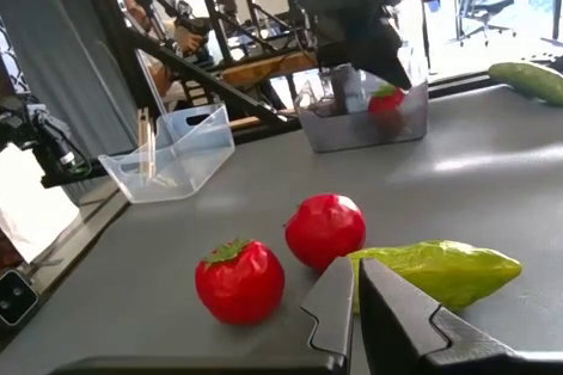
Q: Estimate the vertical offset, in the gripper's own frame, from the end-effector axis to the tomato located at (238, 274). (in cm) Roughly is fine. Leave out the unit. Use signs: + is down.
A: 9
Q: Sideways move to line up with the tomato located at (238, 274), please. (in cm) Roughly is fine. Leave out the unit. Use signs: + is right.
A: -8
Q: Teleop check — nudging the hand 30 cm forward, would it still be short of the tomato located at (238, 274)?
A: No
